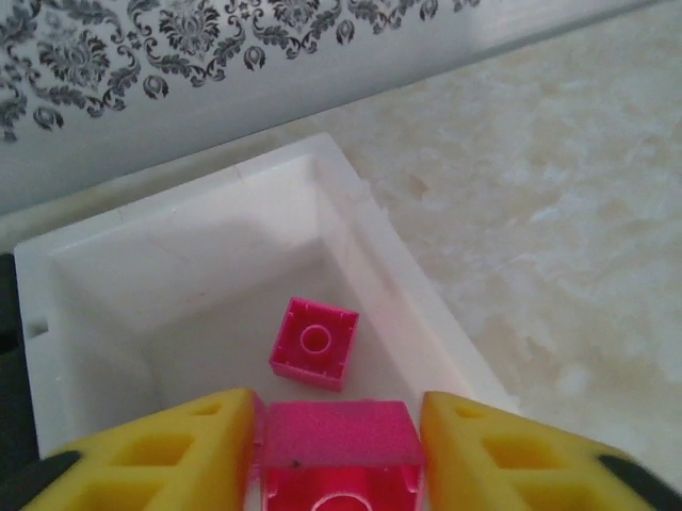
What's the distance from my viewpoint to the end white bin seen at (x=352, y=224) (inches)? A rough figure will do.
6 inches
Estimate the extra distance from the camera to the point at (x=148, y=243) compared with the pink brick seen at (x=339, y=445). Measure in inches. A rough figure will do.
3 inches
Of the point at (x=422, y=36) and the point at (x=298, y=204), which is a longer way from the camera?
the point at (x=422, y=36)
